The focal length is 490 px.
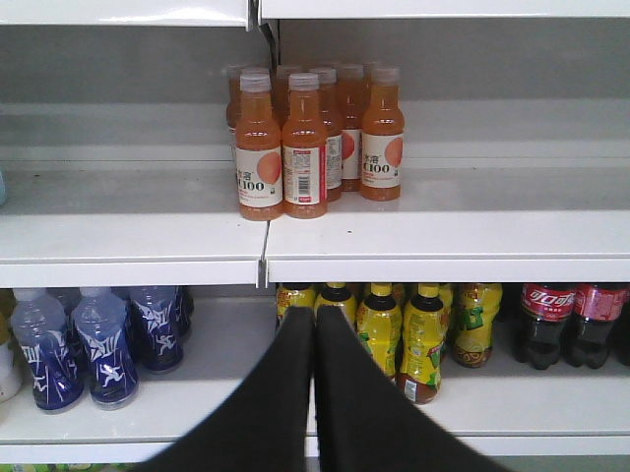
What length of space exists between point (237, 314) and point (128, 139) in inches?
15.57

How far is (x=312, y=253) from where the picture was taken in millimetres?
604

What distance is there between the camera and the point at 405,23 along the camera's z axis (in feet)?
2.609

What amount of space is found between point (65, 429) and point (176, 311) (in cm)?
23.2

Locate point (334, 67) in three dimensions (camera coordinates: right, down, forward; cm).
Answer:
(3.2, -23.2, 73.2)

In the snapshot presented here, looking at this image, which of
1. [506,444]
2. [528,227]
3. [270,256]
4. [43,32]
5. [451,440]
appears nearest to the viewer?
[451,440]

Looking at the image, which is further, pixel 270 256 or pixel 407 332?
pixel 407 332

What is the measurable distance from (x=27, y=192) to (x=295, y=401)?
85.3 cm

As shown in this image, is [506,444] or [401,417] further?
[506,444]

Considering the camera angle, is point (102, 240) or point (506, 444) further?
point (506, 444)

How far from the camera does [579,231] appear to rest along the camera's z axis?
0.652 metres

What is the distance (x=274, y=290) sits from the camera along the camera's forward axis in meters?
1.020

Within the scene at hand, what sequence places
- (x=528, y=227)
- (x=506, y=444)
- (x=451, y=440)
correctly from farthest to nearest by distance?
(x=506, y=444), (x=528, y=227), (x=451, y=440)

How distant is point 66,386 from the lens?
0.750 meters

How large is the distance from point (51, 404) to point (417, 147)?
0.734m

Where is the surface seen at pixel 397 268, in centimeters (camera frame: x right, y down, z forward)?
(10.3, 5.8, 59.5)

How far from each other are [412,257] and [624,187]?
0.450 m

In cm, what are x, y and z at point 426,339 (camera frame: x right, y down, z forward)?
(16.7, 17.4, 71.6)

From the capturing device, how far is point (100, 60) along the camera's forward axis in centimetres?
82.2

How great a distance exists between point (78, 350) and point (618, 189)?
89.6cm

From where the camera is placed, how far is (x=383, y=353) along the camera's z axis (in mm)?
734

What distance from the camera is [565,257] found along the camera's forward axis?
593 millimetres

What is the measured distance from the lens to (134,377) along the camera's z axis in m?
0.779
